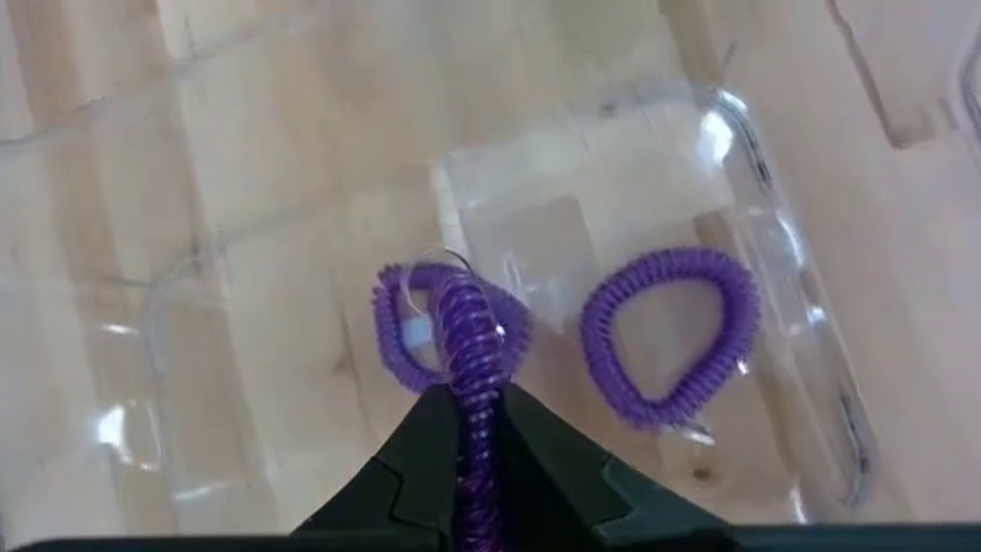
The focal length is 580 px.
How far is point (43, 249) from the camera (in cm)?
25.0
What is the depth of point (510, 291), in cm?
19.2
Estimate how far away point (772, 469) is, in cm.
16.7
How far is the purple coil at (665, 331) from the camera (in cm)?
17.3
